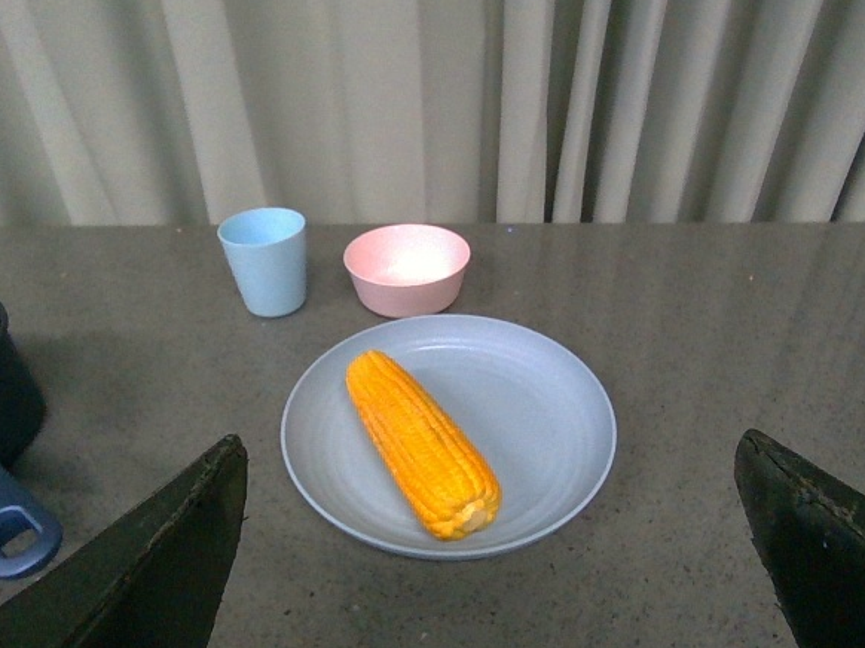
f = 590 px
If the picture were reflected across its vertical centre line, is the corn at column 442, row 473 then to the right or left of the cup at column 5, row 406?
Left
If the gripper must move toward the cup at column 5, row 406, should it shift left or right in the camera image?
Left
